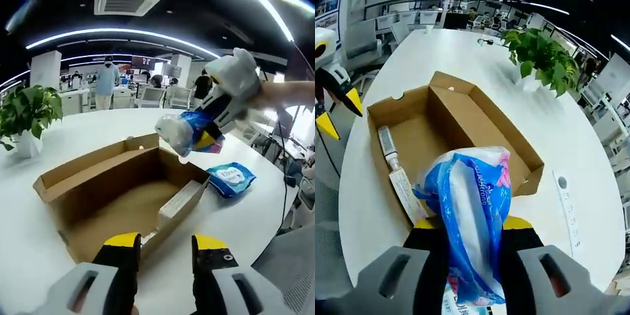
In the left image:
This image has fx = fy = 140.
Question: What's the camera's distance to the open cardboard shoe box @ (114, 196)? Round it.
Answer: around 12 inches

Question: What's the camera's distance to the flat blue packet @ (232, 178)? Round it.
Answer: around 14 inches

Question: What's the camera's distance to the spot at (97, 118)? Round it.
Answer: around 32 inches

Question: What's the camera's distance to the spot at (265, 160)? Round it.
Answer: around 24 inches

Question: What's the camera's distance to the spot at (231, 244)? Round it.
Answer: around 9 inches

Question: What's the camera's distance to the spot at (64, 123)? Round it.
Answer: around 28 inches

